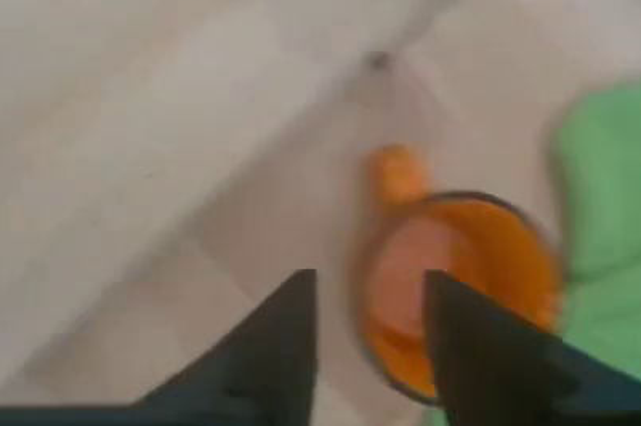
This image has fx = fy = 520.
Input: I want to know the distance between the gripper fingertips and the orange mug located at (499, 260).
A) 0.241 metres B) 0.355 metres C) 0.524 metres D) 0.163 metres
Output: A) 0.241 metres
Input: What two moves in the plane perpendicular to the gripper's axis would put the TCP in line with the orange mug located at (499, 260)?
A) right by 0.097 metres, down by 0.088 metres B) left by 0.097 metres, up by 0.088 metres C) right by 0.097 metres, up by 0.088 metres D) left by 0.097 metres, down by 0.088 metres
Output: A) right by 0.097 metres, down by 0.088 metres
